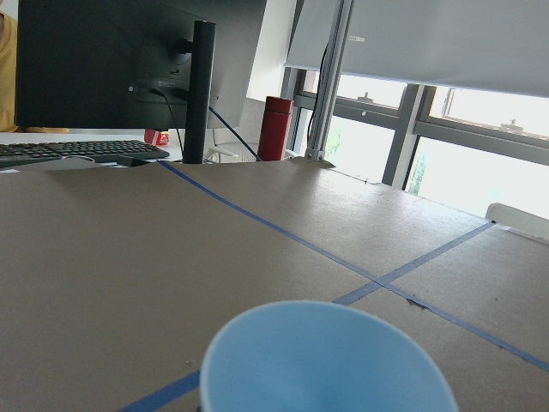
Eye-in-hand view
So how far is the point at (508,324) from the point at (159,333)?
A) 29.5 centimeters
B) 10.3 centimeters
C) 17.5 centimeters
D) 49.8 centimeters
A
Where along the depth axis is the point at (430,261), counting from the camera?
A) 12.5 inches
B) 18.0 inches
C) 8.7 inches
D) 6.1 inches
B
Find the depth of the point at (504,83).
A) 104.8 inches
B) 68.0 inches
B
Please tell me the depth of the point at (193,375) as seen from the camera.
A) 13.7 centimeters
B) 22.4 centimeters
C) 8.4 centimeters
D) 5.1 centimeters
B
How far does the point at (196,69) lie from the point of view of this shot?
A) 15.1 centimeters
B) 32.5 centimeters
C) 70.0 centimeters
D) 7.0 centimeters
C
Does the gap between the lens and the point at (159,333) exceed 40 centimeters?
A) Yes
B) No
B
